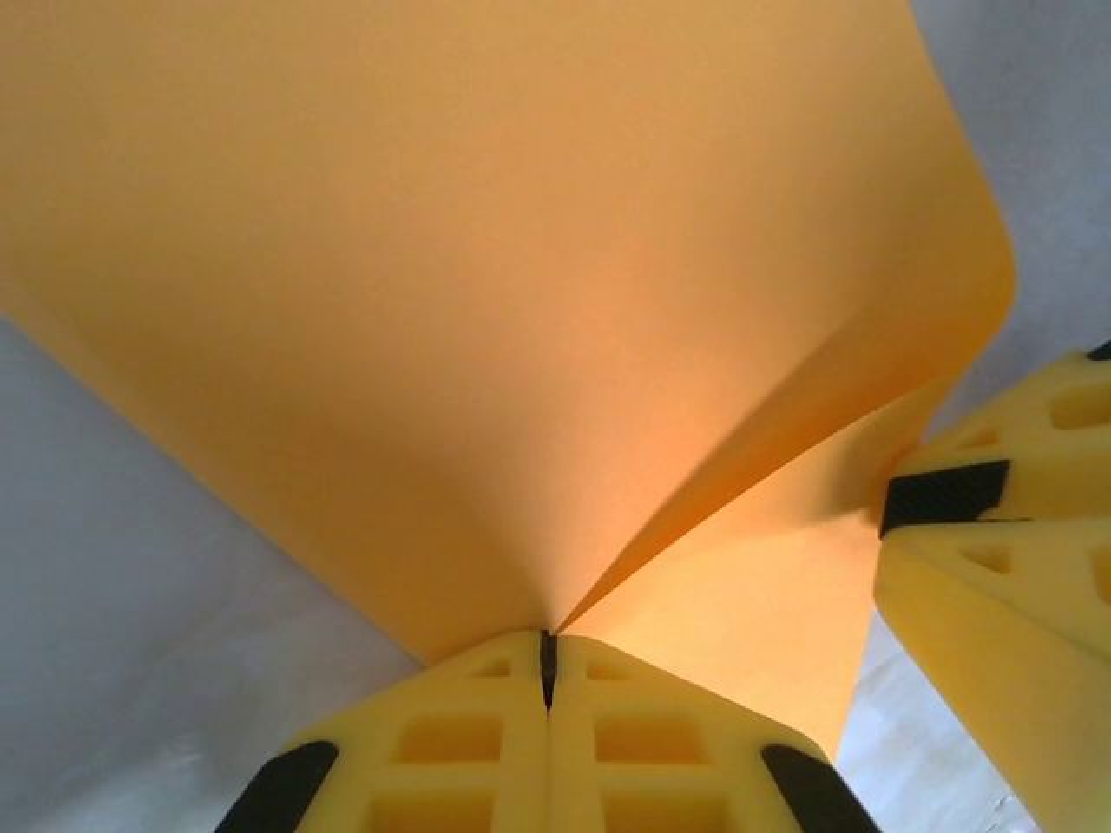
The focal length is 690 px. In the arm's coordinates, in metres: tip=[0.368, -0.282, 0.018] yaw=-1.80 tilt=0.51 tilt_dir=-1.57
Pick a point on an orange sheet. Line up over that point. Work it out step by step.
Orange sheet: pixel (492, 290)
Spot straight below the gripper: (541, 661)
Offset right in the picture ≈ -0.007 m
Offset up in the picture ≈ 0.052 m
Picture right, in the arm's axes = (cos(yaw), sin(yaw)) = (cos(-1.80), sin(-1.80)) = (-0.227, -0.974)
Picture up, in the arm's axes = (-sin(yaw), cos(yaw)) = (0.974, -0.227)
Move = offset right × picture right + offset up × picture up = -0.007 × (-0.227, -0.974) + 0.052 × (0.974, -0.227) = (0.052, -0.005) m
New position = tip + move = (0.368, -0.282) + (0.052, -0.005) = (0.420, -0.287) m
Distance to move = √(0.052² + (-0.005)²) = 0.052 m
Lined up before the move (within 0.02 m)? 0.052 ≥ 0.02, so no
